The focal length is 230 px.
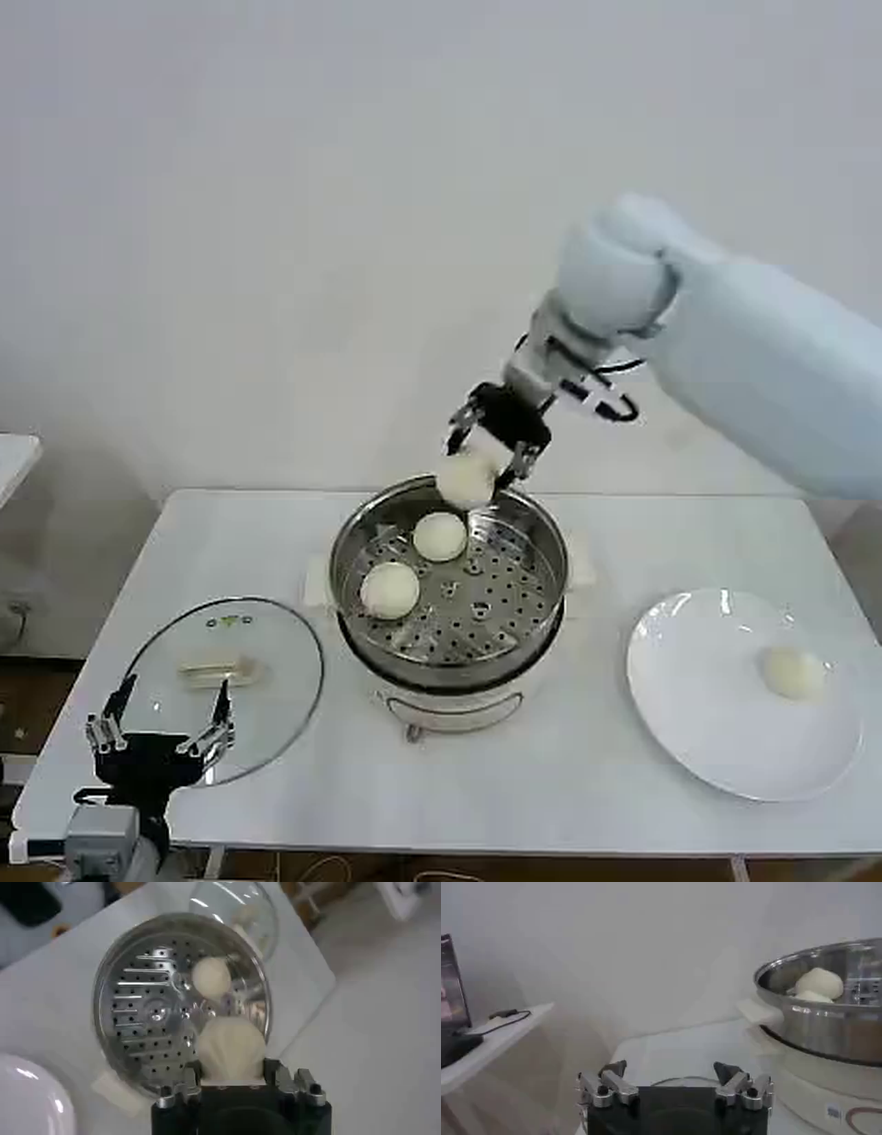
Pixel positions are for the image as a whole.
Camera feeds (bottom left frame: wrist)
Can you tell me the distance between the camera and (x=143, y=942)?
38.9 centimetres

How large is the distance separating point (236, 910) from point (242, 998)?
0.338m

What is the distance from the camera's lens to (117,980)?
0.372 meters

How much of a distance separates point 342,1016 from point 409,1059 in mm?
250

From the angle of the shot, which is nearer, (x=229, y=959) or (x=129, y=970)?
(x=129, y=970)

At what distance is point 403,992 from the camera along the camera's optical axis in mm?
572

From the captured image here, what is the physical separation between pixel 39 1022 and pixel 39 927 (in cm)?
63.8

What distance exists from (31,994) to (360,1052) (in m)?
0.708

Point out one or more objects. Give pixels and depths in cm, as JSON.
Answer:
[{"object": "round white bun", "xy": [211, 977], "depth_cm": 36.5}, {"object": "perforated tray", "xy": [147, 1012], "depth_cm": 39.3}]

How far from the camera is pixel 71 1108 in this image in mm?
436

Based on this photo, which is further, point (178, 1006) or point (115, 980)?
point (178, 1006)

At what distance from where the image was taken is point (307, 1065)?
0.591 meters

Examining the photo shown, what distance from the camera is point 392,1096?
384mm

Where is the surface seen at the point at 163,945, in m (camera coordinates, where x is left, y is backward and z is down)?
(0.108, -0.408, -0.122)

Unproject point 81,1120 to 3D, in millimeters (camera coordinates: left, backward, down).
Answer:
(290, -458, 225)

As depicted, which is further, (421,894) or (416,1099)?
(421,894)

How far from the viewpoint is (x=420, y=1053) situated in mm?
417

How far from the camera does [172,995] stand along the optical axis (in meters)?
0.411
